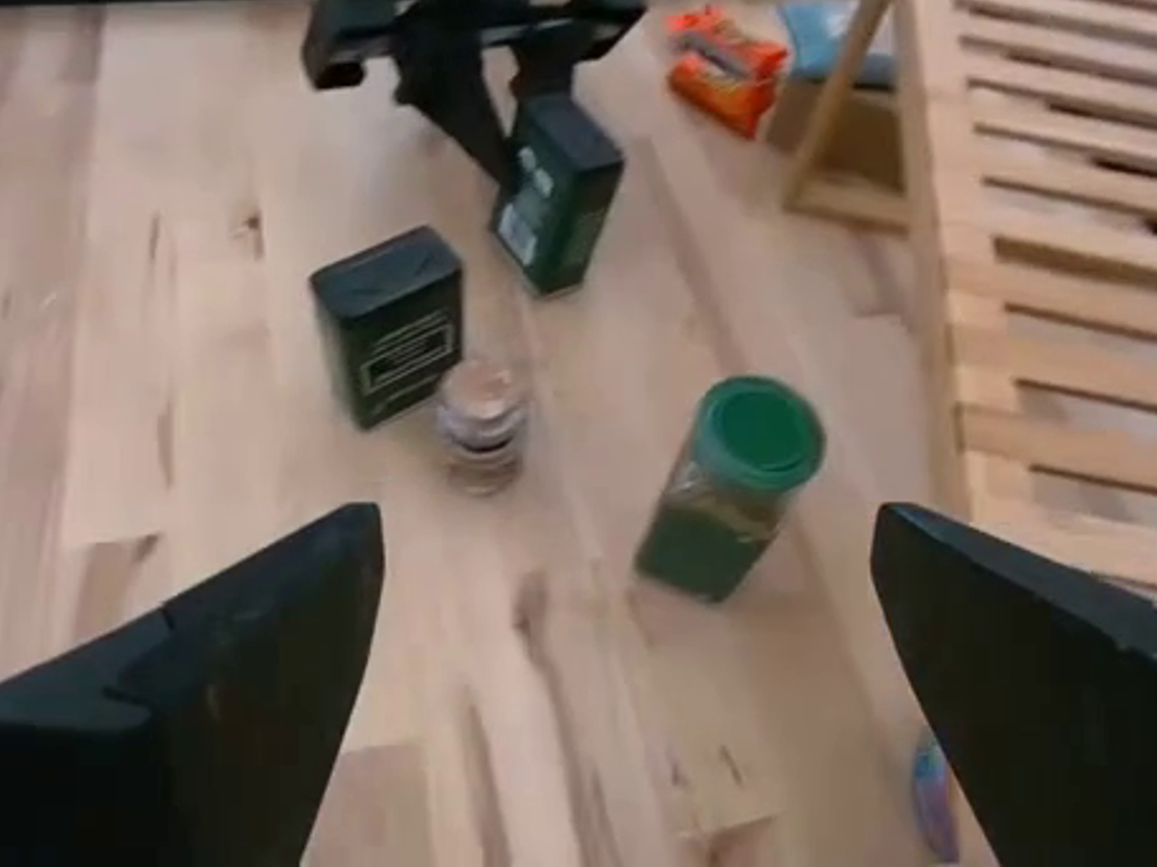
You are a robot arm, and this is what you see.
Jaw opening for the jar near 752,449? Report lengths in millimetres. It's about 41 mm across.
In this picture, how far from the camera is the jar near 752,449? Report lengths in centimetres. That's 27.6 cm.
